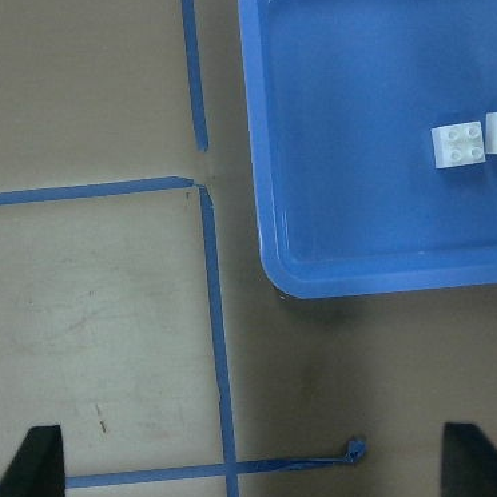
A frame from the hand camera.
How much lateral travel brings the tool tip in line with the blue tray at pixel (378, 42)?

4.9 inches right

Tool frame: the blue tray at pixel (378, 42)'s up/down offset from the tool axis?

6.1 inches up

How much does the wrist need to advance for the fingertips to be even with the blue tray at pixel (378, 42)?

13.9 inches

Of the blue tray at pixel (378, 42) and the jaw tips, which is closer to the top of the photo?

the blue tray at pixel (378, 42)

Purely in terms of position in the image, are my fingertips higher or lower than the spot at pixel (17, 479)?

higher

